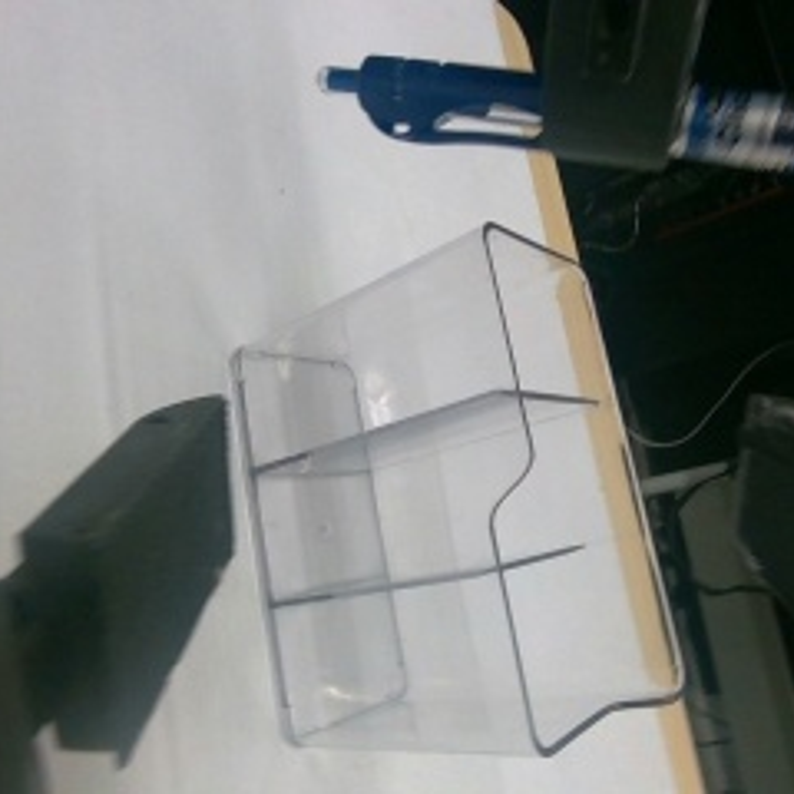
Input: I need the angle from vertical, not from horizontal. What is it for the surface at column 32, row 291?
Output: about 90 degrees
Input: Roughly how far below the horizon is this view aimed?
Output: about 36 degrees
